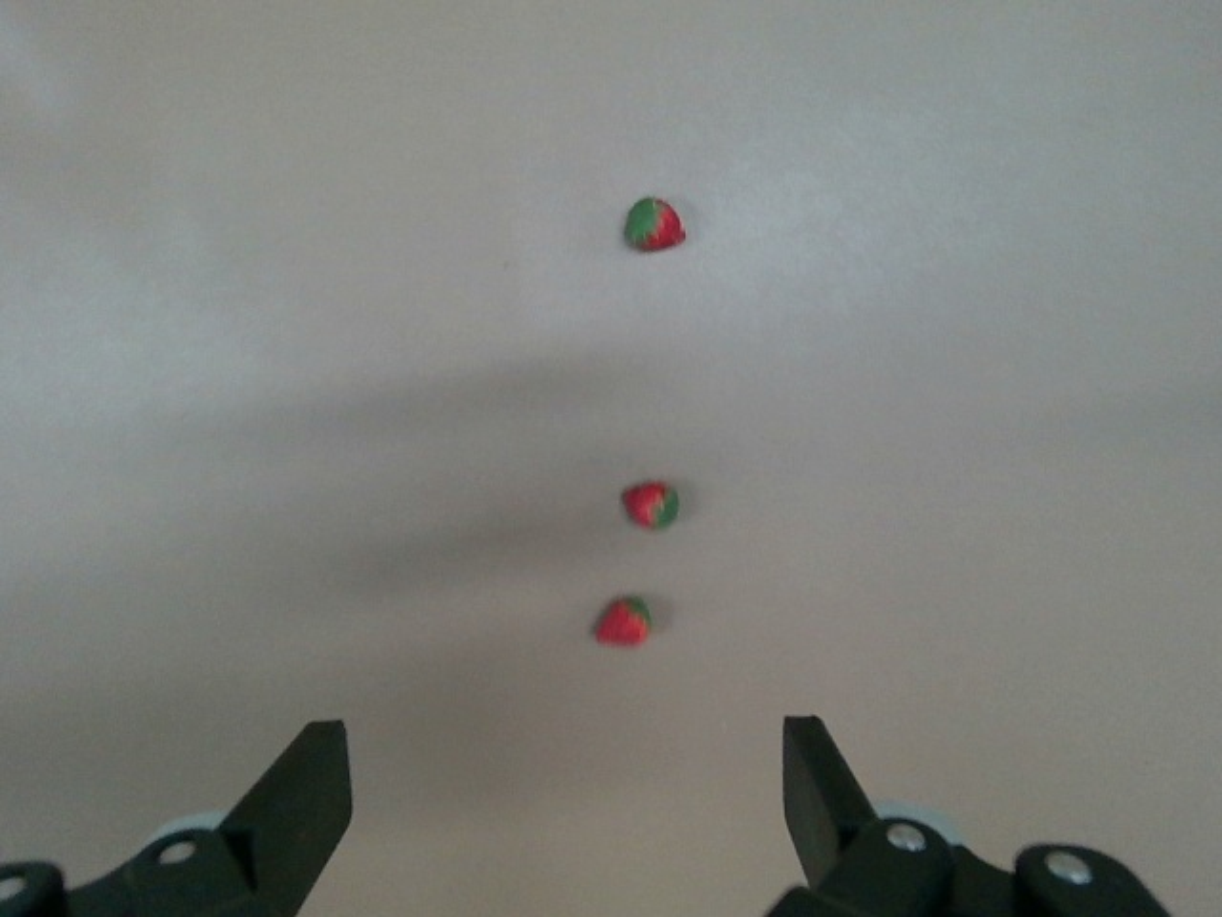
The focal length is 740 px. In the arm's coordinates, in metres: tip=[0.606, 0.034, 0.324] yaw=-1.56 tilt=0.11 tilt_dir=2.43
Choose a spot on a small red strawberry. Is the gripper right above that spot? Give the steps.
Small red strawberry: pixel (655, 228)
Where the gripper would land: (632, 449)
Error right in the picture ≈ 0.017 m
Error up in the picture ≈ 0.140 m
Picture right, in the arm's axes = (cos(yaw), sin(yaw)) = (cos(-1.56), sin(-1.56)) = (0.011, -1.000)
Picture up, in the arm's axes = (-sin(yaw), cos(yaw)) = (1.000, 0.011)
Move = error right × picture right + error up × picture up = 0.017 × (0.011, -1.000) + 0.140 × (1.000, 0.011) = (0.140, -0.015) m
New position = tip + move = (0.606, 0.034) + (0.140, -0.015) = (0.746, 0.019) m
Length of the move = √(0.140² + (-0.015)²) = 0.141 m
Lined up (within 0.02 m)? 0.141 ≥ 0.02, so no
